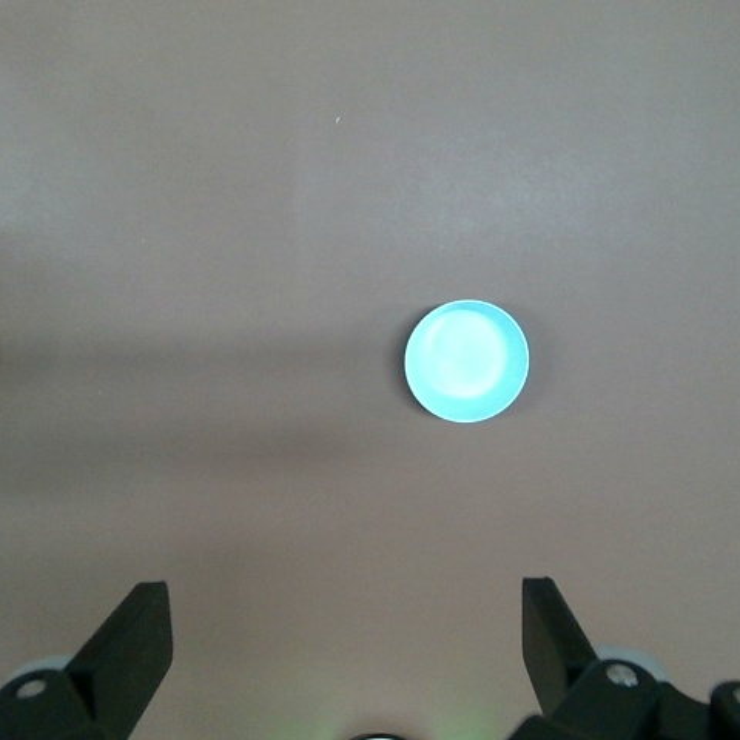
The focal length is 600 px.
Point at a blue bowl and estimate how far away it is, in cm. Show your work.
Pixel: (469, 361)
Edge pixels: (404, 361), (529, 361)
Size in the image = 529 - 404 = 125 px
True size ≈ 12.1 cm
Depth = focal length * true size / size in the image = 600 * 12.1 / 125 = 58.1 cm
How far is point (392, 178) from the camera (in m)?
0.582
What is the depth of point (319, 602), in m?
0.669
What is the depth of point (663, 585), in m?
0.659
